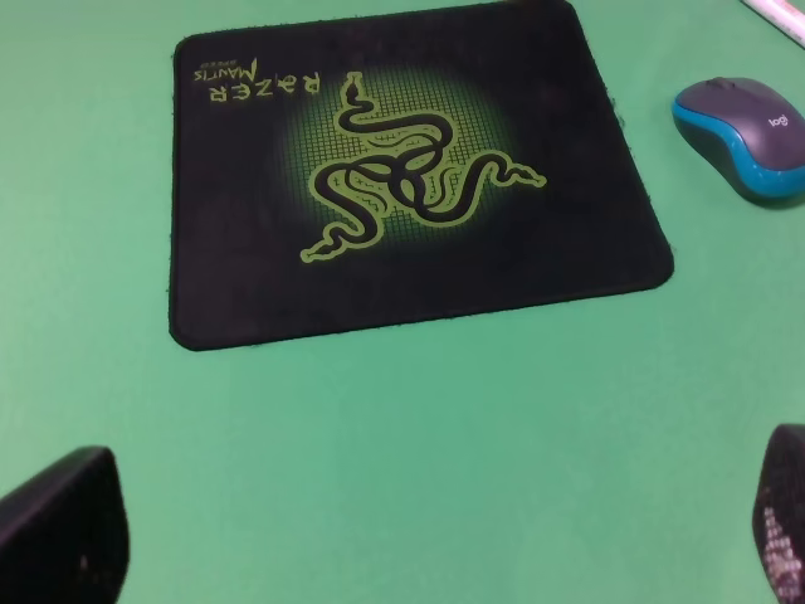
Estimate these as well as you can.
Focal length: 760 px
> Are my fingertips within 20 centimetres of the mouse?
No
